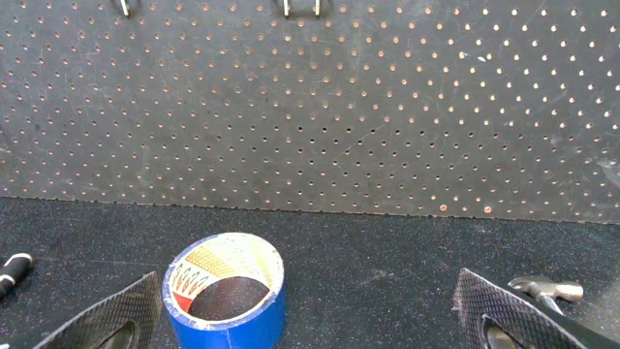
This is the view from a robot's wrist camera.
What would it take, sideways and vertically, for the arm to point at the blue tape roll near (226, 289)? Measure in centimeters. Reply in plain English. Answer: Lining the jaws up with the blue tape roll near (226, 289) requires a translation of 7.6 cm to the left and 14.9 cm down.
Where's the hammer near (545, 289) relative to the claw, left or right? Reply in plain English. Answer: To bring the tool in line with the hammer near (545, 289), nudge it right.
To point directly at the hammer near (545, 289), which way does the arm need to shift in the wrist camera view, upward or downward? Reply in plain English. Answer: From the wrist cam's viewpoint, getting the tool on the hammer near (545, 289) means going down.
